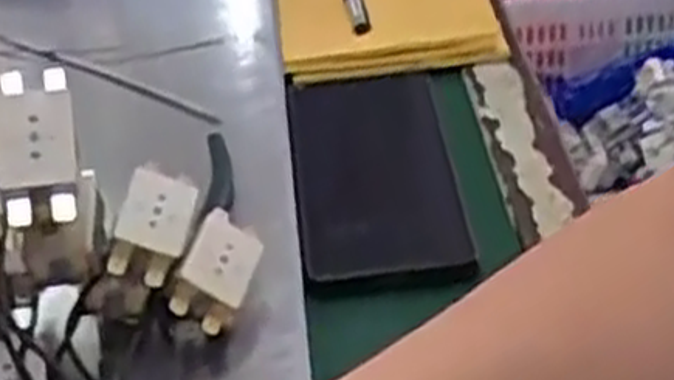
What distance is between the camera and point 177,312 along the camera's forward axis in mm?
473

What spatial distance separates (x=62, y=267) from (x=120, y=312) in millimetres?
38

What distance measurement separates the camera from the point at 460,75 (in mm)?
682

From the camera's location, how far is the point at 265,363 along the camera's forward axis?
1.587 ft

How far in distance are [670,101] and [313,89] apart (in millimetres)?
660

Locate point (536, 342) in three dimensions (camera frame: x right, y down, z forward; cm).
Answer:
(6.7, 5.1, 40.4)

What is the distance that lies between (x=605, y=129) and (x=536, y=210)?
2.225 ft

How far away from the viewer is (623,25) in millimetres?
1788

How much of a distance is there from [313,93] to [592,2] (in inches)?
49.96

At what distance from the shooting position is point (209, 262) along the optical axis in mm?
479

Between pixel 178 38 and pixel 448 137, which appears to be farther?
pixel 178 38

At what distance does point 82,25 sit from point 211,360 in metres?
0.433

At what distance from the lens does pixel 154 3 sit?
914 mm

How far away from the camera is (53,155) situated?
1.375 feet

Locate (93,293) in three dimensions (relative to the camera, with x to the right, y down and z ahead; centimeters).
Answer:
(-9.6, 4.1, 48.1)

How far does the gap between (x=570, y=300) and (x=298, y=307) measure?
0.136m

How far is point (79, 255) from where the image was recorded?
0.456m

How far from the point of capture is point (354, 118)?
643mm

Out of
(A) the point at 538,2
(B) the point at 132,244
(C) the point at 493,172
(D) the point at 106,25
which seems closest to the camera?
(B) the point at 132,244

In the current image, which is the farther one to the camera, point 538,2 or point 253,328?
point 538,2

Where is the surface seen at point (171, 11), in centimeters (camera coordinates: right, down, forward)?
(-13.1, -14.1, 94.9)

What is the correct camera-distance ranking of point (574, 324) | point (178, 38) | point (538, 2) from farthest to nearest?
point (538, 2)
point (178, 38)
point (574, 324)
